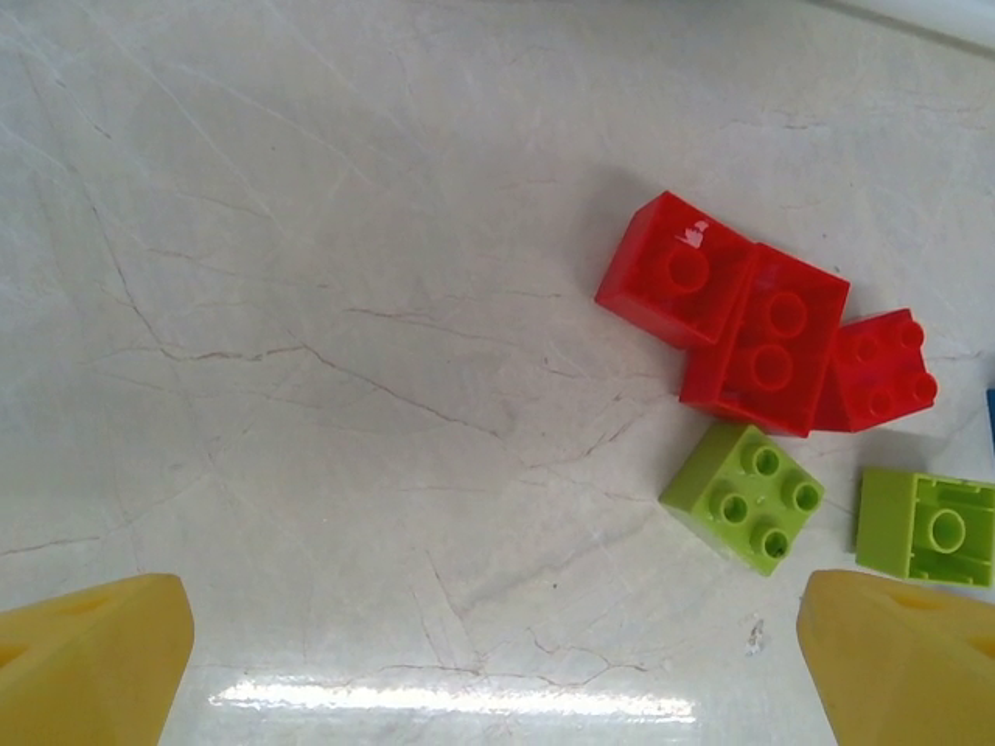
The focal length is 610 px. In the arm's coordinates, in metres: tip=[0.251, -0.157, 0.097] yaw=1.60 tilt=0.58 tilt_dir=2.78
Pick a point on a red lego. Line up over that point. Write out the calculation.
Red lego: pixel (678, 271)
Going straight down, the gripper lands at: (422, 524)
Offset right in the picture ≈ 0.067 m
Offset up in the picture ≈ 0.069 m
Picture right, in the arm's axes = (cos(yaw), sin(yaw)) = (cos(1.60), sin(1.60)) = (-0.029, 1.000)
Picture up, in the arm's axes = (-sin(yaw), cos(yaw)) = (-1.000, -0.029)
Move = offset right × picture right + offset up × picture up = 0.067 × (-0.029, 1.000) + 0.069 × (-1.000, -0.029) = (-0.071, 0.065) m
Target = tip + move = (0.251, -0.157) + (-0.071, 0.065) = (0.180, -0.092) m
Length of the move = √((-0.071)² + 0.065²) = 0.096 m
Lined up before moving (within 0.02 m)? 0.096 ≥ 0.02, so no
